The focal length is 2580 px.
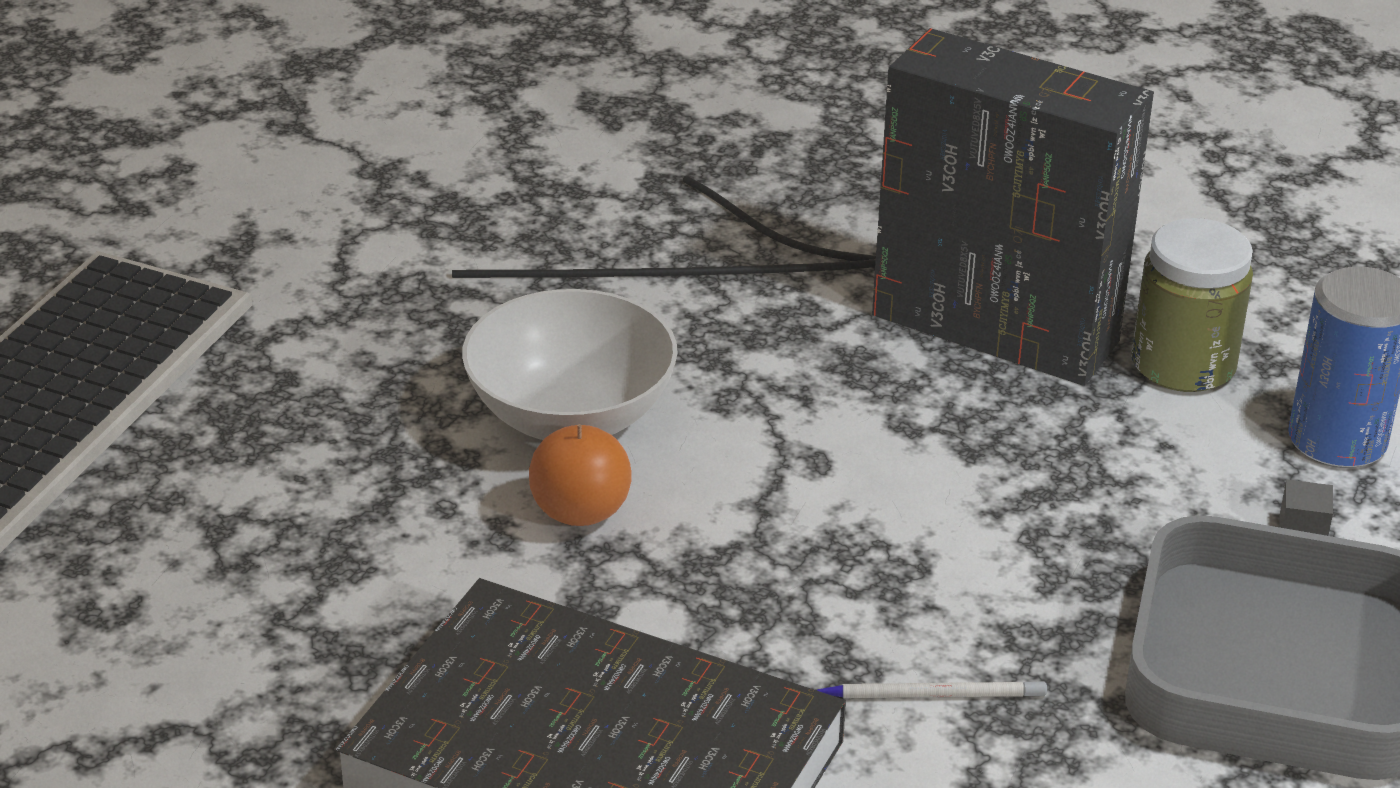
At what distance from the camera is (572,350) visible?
5.839 feet

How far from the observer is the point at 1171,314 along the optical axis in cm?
173.9

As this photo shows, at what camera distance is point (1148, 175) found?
2.003 m

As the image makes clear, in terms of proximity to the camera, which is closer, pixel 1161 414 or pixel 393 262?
pixel 1161 414

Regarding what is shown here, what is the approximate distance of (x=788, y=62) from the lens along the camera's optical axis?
84.10 inches

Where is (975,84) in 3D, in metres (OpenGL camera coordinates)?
(0.182, 0.204, -1.705)

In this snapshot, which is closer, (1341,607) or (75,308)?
(1341,607)

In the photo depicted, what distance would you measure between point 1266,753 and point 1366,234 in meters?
0.584

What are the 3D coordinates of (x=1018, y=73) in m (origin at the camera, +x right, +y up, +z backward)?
(0.212, 0.213, -1.718)

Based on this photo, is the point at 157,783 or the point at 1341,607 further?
the point at 1341,607

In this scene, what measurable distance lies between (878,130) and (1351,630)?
643 mm

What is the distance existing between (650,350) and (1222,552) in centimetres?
40.7

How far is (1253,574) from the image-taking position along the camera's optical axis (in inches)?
63.77

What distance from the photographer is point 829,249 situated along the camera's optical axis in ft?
6.242

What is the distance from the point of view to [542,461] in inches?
63.99

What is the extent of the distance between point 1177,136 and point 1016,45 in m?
0.184

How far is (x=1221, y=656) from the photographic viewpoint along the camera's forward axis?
1559mm
